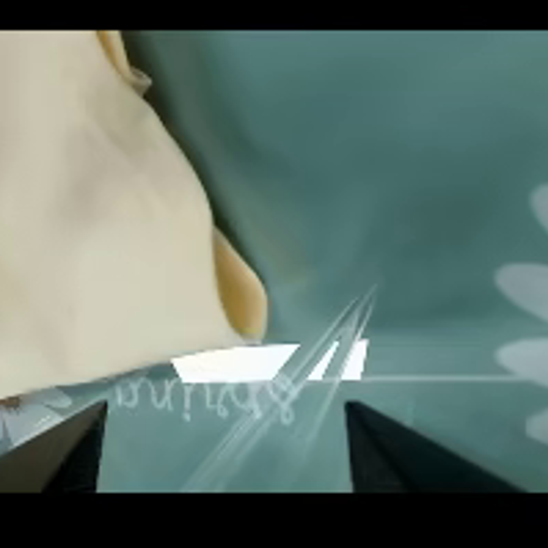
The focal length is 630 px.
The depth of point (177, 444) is 274 millimeters.
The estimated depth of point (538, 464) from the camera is 184 millimeters.
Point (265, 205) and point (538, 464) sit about 106 millimeters from each other.
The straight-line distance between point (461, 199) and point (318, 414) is 98 millimeters.
